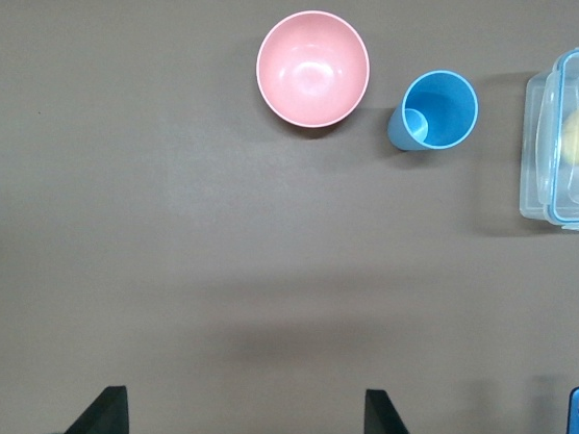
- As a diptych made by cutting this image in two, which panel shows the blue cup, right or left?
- Right.
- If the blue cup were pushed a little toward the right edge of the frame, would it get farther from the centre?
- Yes.
